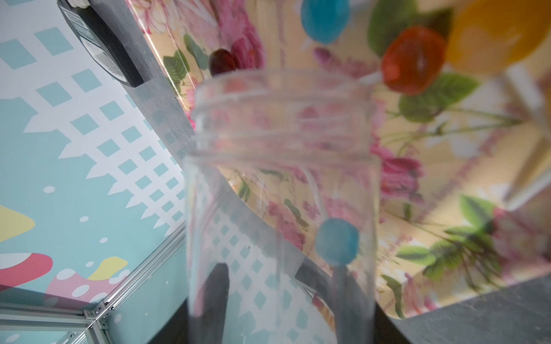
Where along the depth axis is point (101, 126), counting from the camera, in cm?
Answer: Maybe 39.2 centimeters.
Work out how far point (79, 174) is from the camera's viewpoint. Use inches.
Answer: Point (79, 174) sits about 15.7 inches away.
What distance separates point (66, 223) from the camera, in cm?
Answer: It's 41.6 centimeters away.
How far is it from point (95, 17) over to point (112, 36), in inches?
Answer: Looks like 0.8 inches.
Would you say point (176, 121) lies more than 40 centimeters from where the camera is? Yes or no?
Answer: no
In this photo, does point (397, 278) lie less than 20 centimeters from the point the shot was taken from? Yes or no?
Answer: yes
